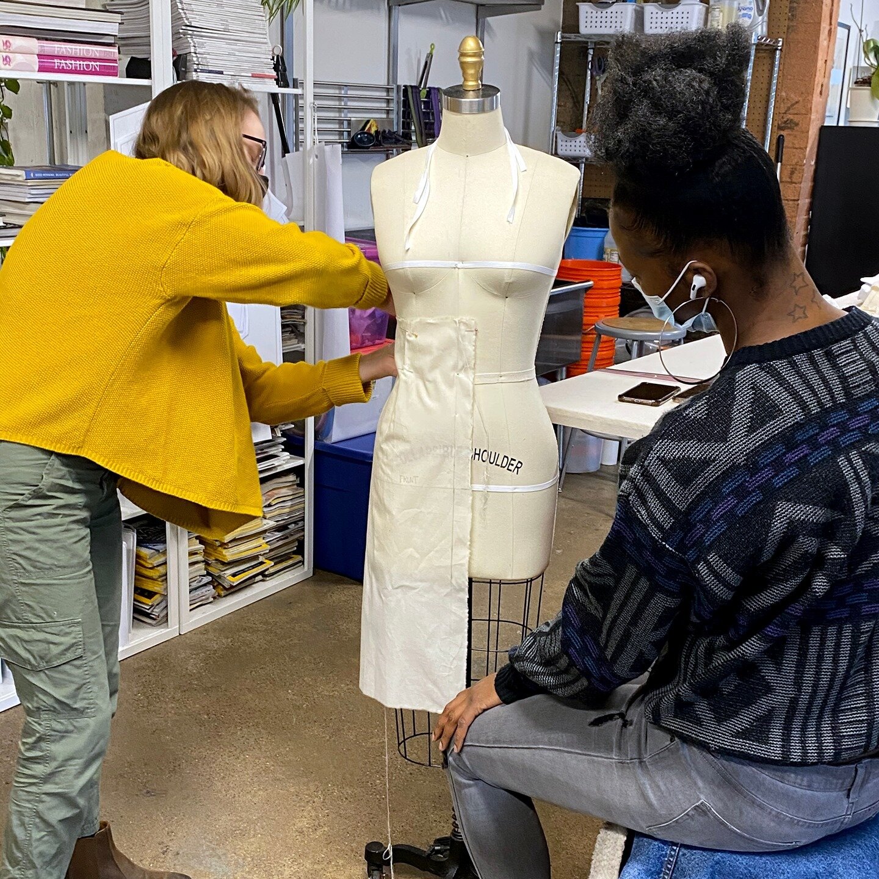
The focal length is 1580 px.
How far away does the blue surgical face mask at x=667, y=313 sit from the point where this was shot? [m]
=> 1.67m
